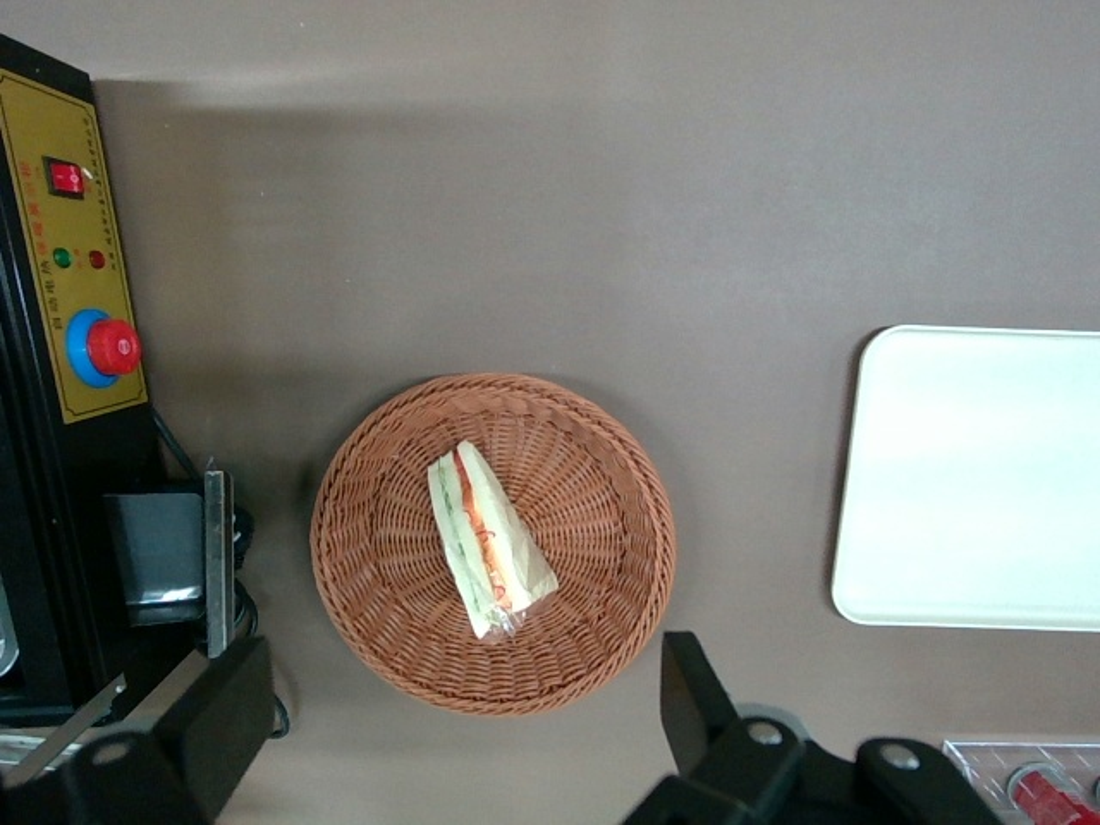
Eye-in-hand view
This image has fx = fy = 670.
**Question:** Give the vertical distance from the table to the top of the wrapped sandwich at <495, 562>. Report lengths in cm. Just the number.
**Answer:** 13.3

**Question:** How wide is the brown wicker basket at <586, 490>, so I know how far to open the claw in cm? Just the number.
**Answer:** 29.1

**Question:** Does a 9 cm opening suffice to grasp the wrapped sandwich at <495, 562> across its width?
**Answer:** yes

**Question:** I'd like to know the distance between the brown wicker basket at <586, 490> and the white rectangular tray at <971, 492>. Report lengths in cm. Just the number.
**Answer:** 33.5

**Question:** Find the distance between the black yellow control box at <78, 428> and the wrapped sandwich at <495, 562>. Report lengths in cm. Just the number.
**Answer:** 31.6

